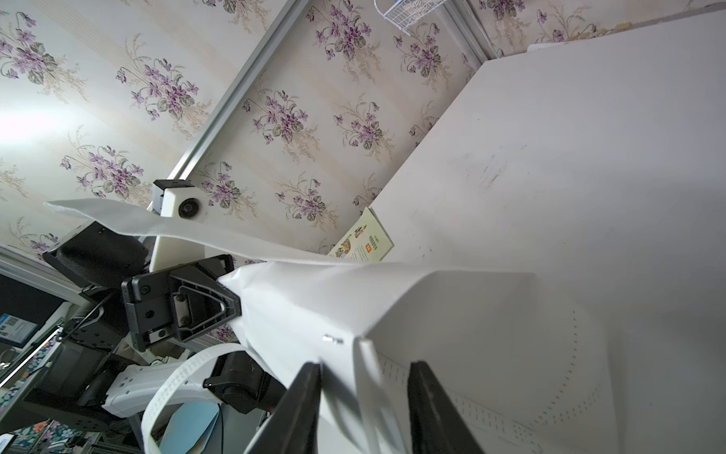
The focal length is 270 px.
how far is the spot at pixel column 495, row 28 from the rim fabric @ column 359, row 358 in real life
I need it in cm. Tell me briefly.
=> Roughly 74.6 centimetres in a straight line.
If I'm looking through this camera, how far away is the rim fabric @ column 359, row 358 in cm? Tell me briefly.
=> I'd estimate 8.2 centimetres.
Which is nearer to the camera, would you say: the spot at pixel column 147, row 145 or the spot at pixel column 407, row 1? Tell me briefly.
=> It's the spot at pixel column 407, row 1.
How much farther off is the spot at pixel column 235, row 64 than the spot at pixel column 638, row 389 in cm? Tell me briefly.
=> 37.2 centimetres, approximately.
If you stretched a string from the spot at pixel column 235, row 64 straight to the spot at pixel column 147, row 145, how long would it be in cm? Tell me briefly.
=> Straight line: 25.3 centimetres.
